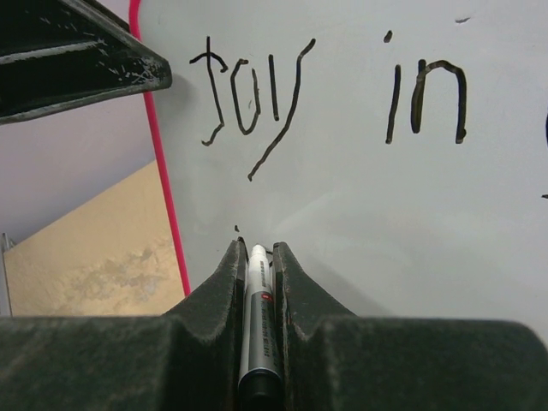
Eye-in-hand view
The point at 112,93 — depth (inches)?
about 7 in
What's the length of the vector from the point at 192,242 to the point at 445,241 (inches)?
about 6 in
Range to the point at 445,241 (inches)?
about 6 in
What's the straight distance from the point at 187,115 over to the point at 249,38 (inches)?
about 2 in
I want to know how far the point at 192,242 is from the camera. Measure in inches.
about 10 in
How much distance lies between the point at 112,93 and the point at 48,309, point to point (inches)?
about 14 in
